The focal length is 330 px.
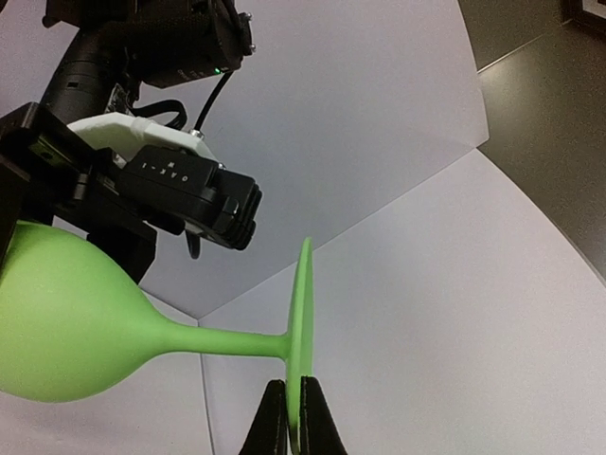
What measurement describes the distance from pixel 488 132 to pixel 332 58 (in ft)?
1.55

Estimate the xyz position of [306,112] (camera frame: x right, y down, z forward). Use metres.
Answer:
(0.018, -0.215, 0.580)

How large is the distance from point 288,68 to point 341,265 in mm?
465

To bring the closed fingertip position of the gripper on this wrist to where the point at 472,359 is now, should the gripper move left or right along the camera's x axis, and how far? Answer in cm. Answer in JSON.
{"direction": "right", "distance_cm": 32.4}

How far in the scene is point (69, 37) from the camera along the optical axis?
14.45 inches

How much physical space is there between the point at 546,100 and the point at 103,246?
1135mm

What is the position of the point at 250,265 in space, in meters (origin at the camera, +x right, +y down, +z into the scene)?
(-0.118, 0.096, 0.823)

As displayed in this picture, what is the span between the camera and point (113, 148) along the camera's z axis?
0.465 ft

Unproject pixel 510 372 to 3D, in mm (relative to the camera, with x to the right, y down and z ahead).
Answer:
(379, 255, 452)

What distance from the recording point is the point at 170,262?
746 millimetres

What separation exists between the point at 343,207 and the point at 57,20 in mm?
683

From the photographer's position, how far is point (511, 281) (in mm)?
537

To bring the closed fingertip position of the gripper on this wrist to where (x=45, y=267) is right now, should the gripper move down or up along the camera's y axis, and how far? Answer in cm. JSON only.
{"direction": "up", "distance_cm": 3.8}

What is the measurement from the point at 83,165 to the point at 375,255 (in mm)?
682

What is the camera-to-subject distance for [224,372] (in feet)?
2.54

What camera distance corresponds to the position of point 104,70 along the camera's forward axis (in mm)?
151

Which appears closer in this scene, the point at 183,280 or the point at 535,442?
the point at 535,442

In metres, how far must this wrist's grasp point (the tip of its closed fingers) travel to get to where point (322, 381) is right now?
0.61

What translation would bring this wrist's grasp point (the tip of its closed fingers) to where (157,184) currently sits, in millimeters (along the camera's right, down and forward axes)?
(-53, -69, 24)

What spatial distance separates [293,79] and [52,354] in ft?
1.79

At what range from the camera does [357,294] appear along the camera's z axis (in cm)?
71.2

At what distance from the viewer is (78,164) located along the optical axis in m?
0.12

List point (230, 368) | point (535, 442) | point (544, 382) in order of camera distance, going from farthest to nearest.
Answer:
point (230, 368), point (544, 382), point (535, 442)

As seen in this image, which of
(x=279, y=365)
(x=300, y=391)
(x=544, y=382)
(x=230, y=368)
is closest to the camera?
(x=300, y=391)

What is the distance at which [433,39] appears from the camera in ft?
1.72

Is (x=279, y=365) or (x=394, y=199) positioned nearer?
(x=279, y=365)

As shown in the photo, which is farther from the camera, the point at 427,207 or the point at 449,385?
the point at 427,207
